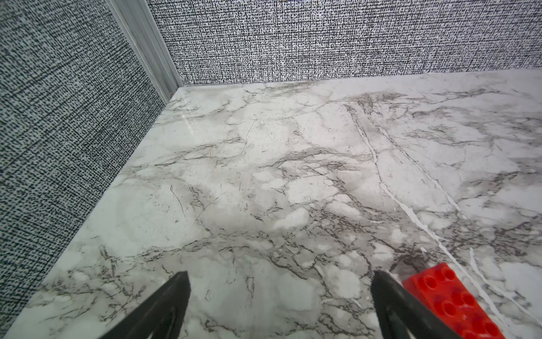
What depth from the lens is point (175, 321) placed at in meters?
0.083

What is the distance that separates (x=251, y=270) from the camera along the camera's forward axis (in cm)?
16.9

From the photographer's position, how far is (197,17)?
1.139 ft

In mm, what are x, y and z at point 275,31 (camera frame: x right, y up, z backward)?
(-2, 247, -354)

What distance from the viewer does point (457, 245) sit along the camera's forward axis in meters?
0.169

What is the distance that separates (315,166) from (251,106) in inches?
6.28

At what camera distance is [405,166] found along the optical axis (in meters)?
0.223

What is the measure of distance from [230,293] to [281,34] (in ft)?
1.297

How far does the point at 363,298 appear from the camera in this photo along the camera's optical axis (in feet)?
0.497

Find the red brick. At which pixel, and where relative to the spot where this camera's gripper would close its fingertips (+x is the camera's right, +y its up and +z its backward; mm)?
[451,302], offset (121, -34, -36)

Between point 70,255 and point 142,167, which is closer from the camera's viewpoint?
point 70,255

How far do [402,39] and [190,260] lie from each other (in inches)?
18.64

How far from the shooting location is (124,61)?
13.18 inches

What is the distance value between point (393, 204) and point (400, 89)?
0.714 ft

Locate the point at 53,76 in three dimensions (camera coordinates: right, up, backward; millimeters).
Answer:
(-287, 116, -244)

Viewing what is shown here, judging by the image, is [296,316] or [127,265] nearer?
[296,316]

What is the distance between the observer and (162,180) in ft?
0.781
